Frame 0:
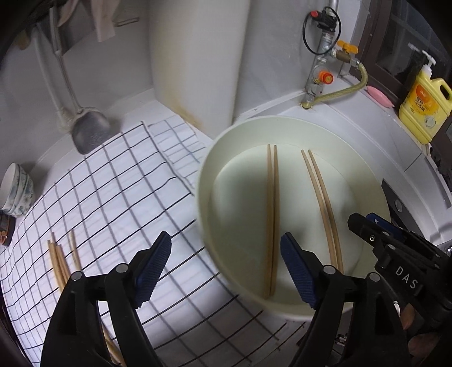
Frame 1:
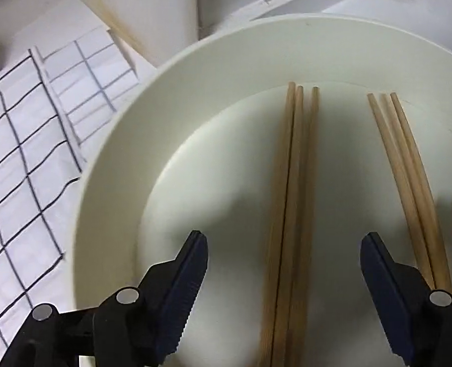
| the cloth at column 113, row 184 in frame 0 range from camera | 262 millimetres. |
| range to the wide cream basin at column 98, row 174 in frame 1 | 134 millimetres. |
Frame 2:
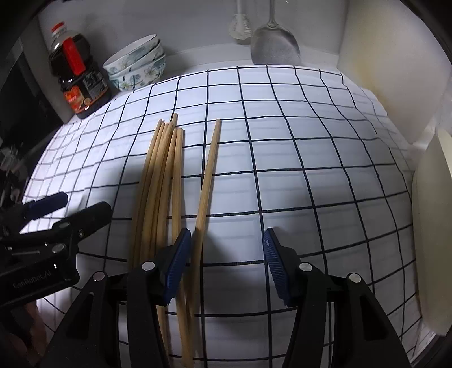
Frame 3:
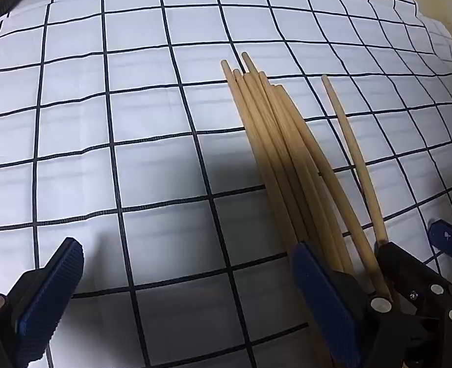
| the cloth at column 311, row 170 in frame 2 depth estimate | 151 millimetres. |
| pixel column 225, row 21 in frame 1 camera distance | 226 millimetres. |
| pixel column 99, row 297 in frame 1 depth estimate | 125 millimetres. |
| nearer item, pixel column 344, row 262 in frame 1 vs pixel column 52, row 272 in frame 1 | Pixel column 344, row 262 in frame 1. |
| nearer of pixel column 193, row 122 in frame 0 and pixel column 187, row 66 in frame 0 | Pixel column 187, row 66 in frame 0. |
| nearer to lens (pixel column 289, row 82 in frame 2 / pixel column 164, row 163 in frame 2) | Pixel column 164, row 163 in frame 2. |
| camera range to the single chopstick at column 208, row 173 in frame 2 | 156 millimetres. |
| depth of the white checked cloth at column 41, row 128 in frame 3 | 154 millimetres. |
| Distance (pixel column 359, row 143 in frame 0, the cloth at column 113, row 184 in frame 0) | 608 millimetres. |
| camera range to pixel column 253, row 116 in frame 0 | 330 millimetres. |
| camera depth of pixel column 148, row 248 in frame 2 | 124 millimetres. |
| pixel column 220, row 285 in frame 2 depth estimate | 112 millimetres. |
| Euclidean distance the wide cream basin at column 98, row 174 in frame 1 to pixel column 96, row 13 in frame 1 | 268 millimetres. |
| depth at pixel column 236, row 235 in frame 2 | 129 millimetres. |
